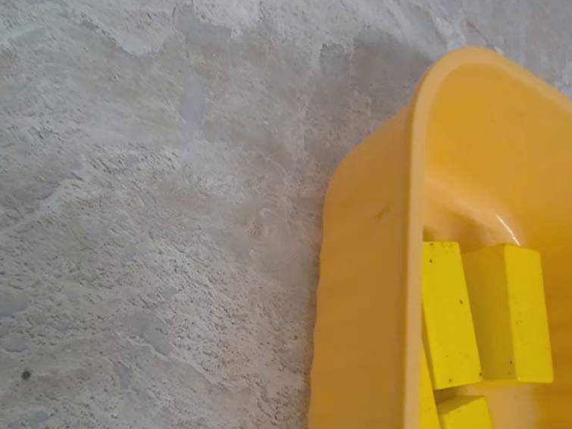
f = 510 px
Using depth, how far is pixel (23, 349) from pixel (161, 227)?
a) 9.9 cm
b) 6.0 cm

b

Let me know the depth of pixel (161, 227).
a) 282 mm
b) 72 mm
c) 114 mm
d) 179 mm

d

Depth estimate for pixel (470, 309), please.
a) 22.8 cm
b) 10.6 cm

a

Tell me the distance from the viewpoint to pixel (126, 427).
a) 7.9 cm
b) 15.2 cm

b

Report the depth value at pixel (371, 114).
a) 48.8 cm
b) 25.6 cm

b

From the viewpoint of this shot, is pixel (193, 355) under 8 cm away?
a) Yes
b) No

b

